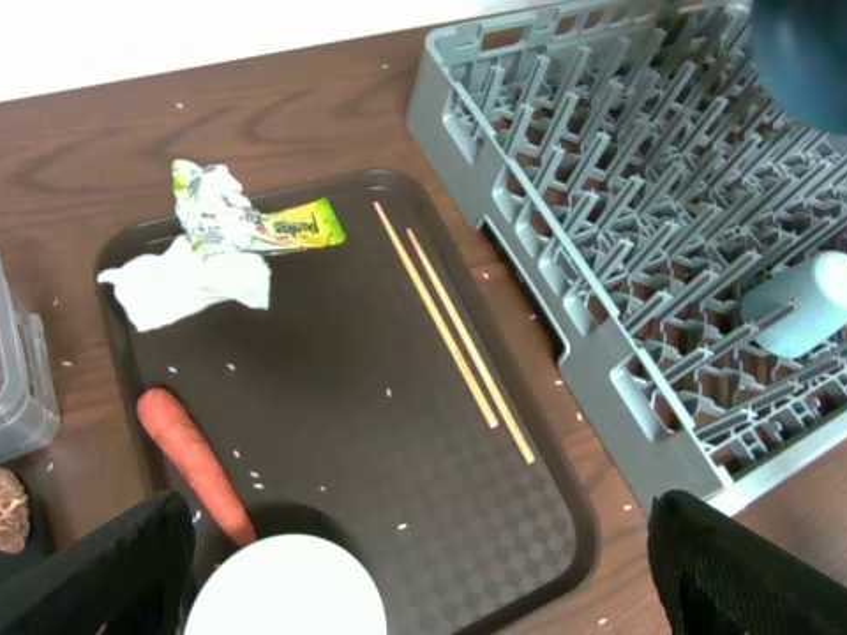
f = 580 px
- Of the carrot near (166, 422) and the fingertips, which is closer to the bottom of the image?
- The fingertips.
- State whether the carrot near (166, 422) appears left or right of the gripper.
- Left.
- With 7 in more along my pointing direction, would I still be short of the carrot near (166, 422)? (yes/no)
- Yes.
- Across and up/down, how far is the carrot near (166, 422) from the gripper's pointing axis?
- Left 7.2 in / down 6.8 in.
